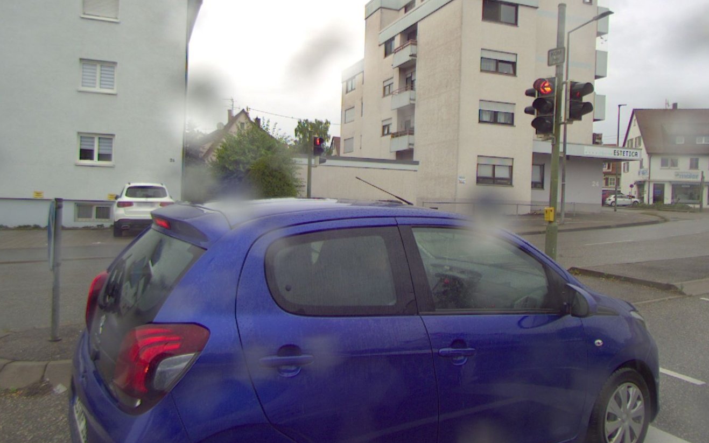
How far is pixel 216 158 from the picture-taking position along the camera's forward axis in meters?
18.0

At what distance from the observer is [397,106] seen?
36.3 meters

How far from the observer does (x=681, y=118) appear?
72012mm

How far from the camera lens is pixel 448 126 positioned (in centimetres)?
3003

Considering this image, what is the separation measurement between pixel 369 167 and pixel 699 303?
13789 mm

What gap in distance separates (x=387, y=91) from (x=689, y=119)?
5414cm

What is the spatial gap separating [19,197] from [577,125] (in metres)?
31.6

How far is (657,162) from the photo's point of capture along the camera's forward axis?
69802 millimetres

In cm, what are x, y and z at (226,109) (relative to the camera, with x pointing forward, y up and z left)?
(6702, 1387, 1657)

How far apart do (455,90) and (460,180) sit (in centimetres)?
476

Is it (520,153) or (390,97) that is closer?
(520,153)

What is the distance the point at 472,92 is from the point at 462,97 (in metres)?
0.76

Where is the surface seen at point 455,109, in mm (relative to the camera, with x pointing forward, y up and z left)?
(29418, 5977, -5536)

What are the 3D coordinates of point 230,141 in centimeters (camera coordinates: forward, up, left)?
(1754, 258, 417)

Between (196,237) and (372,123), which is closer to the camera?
(196,237)

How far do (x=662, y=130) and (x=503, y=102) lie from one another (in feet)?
167

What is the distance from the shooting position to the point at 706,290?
8.32m

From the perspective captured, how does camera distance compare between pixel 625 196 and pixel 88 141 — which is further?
pixel 625 196

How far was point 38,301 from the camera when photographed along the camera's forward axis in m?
18.6

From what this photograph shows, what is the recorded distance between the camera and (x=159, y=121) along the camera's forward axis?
786 inches

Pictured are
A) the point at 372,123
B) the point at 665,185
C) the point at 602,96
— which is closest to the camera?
the point at 602,96

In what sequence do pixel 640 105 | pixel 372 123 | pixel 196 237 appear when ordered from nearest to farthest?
pixel 196 237, pixel 372 123, pixel 640 105

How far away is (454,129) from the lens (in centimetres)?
2943
